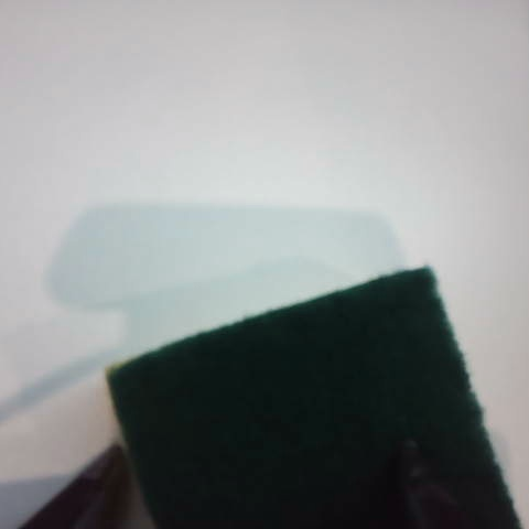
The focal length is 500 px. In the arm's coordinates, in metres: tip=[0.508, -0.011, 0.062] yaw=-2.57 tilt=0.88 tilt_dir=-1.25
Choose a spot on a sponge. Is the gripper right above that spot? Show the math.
Sponge: pixel (268, 421)
Going straight down, the gripper lands at: (259, 466)
Offset right in the picture ≈ -0.001 m
Offset up in the picture ≈ 0.008 m
Picture right, in the arm's axes = (cos(yaw), sin(yaw)) = (cos(-2.57), sin(-2.57)) = (-0.841, -0.541)
Picture up, in the arm's axes = (-sin(yaw), cos(yaw)) = (0.541, -0.841)
Move = offset right × picture right + offset up × picture up = -0.001 × (-0.841, -0.541) + 0.008 × (0.541, -0.841) = (0.005, -0.006) m
New position = tip + move = (0.508, -0.011) + (0.005, -0.006) = (0.513, -0.017) m
Distance to move = √(0.005² + (-0.006)²) = 0.008 m
Lined up (within 0.02 m)? 0.008 < 0.02, so yes
